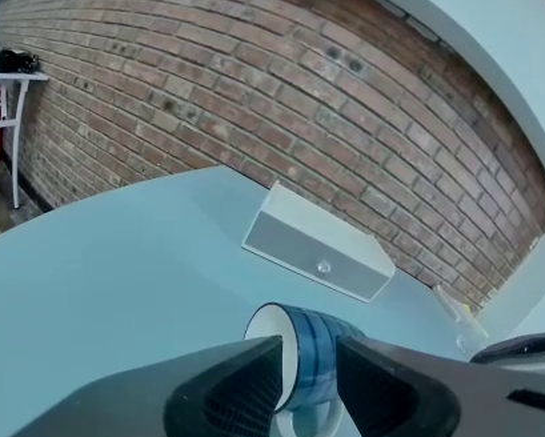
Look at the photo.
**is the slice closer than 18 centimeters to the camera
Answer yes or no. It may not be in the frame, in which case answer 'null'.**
null

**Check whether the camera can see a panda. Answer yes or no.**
no

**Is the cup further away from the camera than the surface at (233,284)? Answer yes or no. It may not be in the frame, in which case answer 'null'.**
no

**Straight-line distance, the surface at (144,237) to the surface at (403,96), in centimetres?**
66.2

